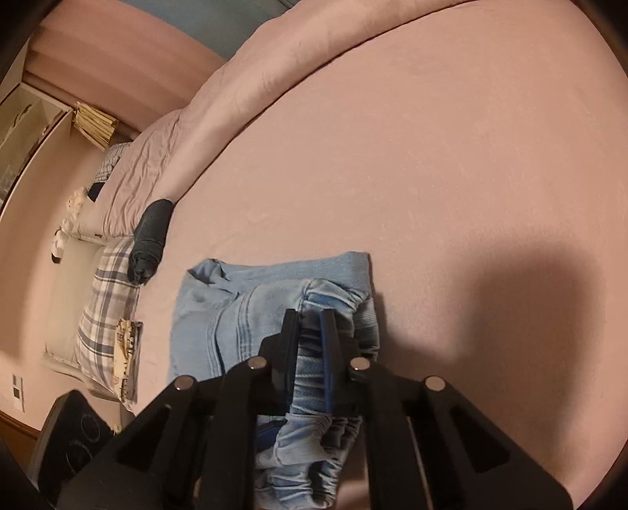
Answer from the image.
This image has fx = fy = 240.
### If I'm looking through this camera, how far away is the point at <499, 126>?
Estimated at 111 millimetres.

### How long would a straight line from the point at <499, 126> to the point at <278, 73> be?
I get 349 millimetres.

### Along the optical axis, what's the offset from the point at <497, 237> to the point at <278, 73>?
Roughly 211 millimetres.

### Depth of the point at <417, 154> from the viewer?
154 millimetres from the camera.

### Give an estimate of the distance between the point at <378, 121> and the point at <497, 237>.
149 millimetres or so.

### What depth does the camera see the point at <108, 274> at?
The camera is 648 millimetres from the point at <108, 274>.

### Out of the point at <378, 121> and the point at <138, 301>, which one is the farther away?
My answer is the point at <138, 301>.

